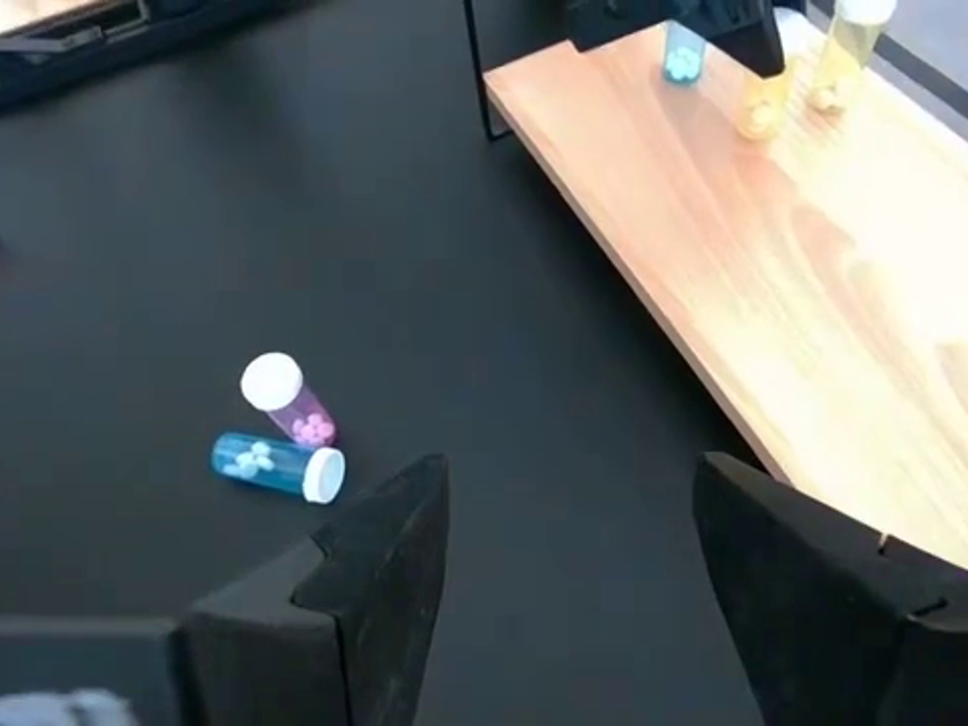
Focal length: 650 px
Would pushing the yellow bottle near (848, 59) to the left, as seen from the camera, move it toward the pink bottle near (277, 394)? yes
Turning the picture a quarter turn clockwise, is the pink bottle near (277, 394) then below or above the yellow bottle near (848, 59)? above
